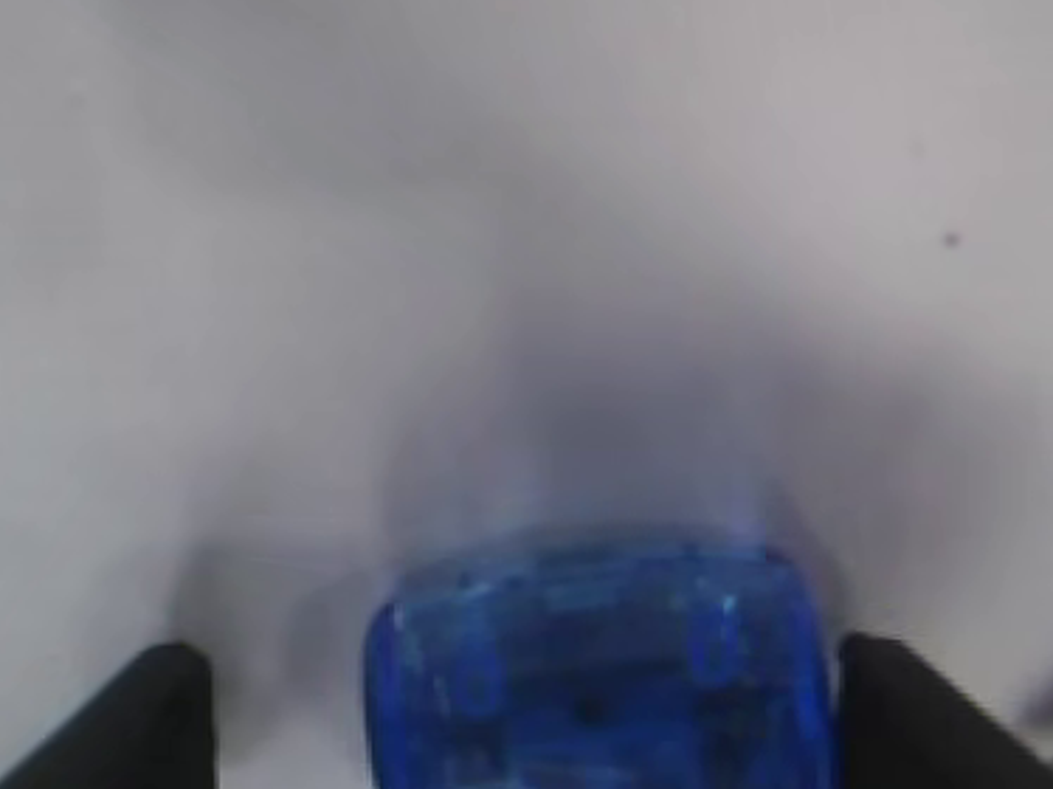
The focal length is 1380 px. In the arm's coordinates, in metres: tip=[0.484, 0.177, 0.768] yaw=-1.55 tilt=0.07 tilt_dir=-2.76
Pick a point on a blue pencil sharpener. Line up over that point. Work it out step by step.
Blue pencil sharpener: pixel (601, 773)
Where the gripper would land: (524, 743)
Error right in the image ~ 0.005 m
Error up in the image ~ 0.008 m, ignoring height (the point only appears below the landing spot because of the viewpoint)
Image right, in the arm's axes = (cos(yaw), sin(yaw)) = (cos(-1.55), sin(-1.55)) = (0.021, -1.000)
Image up, in the arm's axes = (-sin(yaw), cos(yaw)) = (1.000, 0.021)
Move = error right * image right + error up * image up = 0.005 * (0.021, -1.000) + 0.008 * (1.000, 0.021) = (0.008, -0.005) m
New position = tip + move = (0.484, 0.177) + (0.008, -0.005) = (0.492, 0.172) m
Length of the move = sqrt(0.008**2 + (-0.005)**2) = 0.009 m
Lined up already (within 0.02 m)? 0.009 < 0.02, so yes
